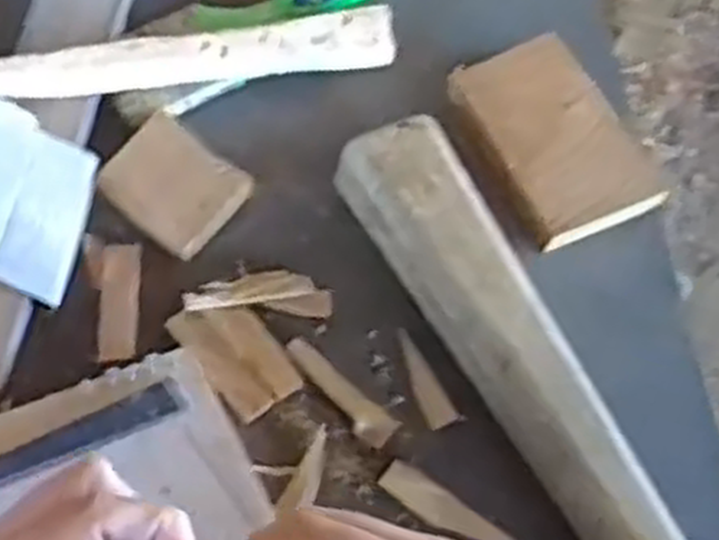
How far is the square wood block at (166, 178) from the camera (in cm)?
56.8
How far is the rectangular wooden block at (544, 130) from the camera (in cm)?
56.9
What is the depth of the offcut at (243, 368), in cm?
52.9
